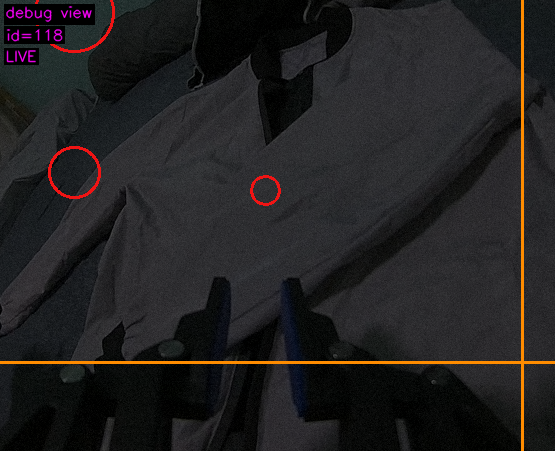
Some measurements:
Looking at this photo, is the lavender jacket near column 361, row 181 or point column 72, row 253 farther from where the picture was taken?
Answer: point column 72, row 253
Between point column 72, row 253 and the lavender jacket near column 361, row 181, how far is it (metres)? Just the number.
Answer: 0.423
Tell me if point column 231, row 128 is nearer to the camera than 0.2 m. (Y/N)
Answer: N
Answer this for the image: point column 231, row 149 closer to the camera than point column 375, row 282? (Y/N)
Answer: N
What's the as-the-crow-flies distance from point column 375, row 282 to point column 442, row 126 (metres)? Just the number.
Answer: 0.131
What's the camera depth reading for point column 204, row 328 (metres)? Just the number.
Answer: 0.092
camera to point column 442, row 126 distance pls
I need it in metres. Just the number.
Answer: 0.215
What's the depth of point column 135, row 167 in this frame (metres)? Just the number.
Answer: 0.452
